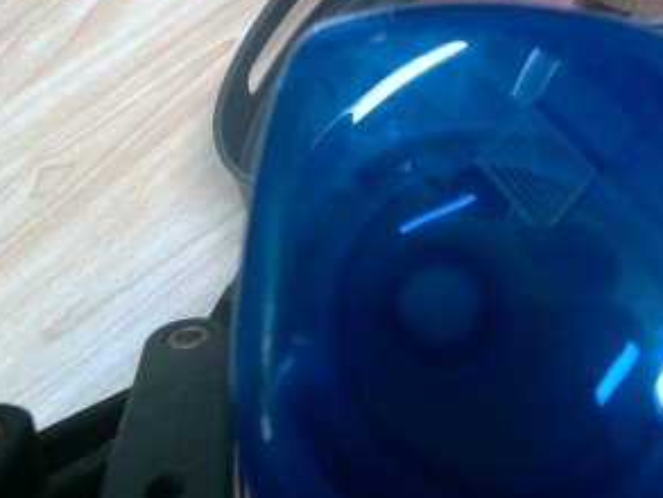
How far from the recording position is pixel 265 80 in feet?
0.72

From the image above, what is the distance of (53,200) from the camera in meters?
0.21

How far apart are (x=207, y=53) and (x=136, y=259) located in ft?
0.34

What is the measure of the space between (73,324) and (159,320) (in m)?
0.03

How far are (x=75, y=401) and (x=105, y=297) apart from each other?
40mm

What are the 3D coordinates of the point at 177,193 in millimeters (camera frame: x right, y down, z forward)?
(-65, -24, 213)

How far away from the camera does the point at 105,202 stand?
213 millimetres

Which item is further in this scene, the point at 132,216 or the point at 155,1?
the point at 155,1

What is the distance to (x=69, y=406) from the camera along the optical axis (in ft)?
0.62

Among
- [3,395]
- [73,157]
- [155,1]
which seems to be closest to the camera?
[3,395]

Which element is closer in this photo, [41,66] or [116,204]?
[116,204]

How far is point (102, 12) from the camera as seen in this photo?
0.24 meters

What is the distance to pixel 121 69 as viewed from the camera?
234mm

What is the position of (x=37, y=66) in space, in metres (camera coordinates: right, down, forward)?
(-0.138, -0.086, 0.236)

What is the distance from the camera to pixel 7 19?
0.807ft

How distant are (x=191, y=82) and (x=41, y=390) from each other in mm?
143

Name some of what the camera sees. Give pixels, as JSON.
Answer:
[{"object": "blue translucent container", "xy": [526, 297]}]

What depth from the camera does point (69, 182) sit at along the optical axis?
0.22 meters
